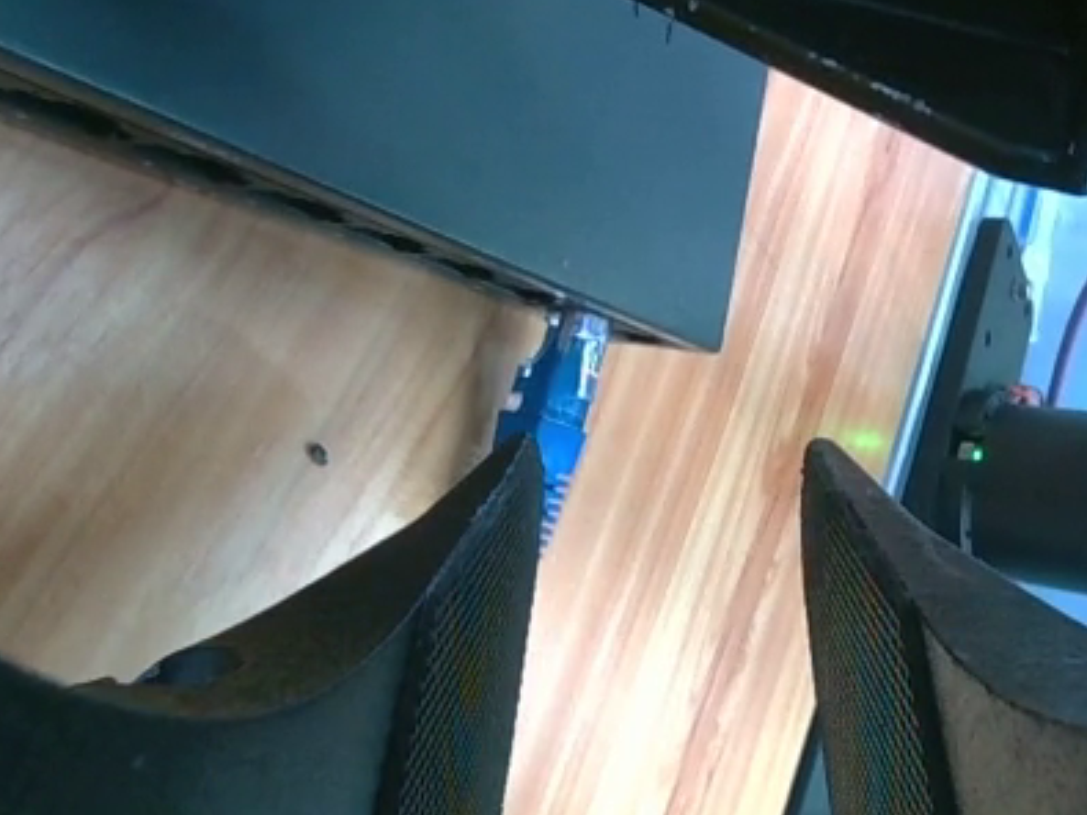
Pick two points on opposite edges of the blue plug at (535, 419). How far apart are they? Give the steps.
Real size ≈ 1.4 cm
Edge pixels: (506, 410), (587, 437)
Size in the image = √((587 - 506)² + (437 - 410)²) = 85 px
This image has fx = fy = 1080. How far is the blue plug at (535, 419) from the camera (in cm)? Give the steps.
Depth = focal length · real size / size in the image = 1080 · 1.4 / 85 = 17.8 cm
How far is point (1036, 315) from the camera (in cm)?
46.5
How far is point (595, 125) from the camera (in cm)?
15.8
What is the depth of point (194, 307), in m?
0.132
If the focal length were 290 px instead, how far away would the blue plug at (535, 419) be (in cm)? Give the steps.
Depth = focal length · real size / size in the image = 290 · 1.4 / 85 = 4.8 cm
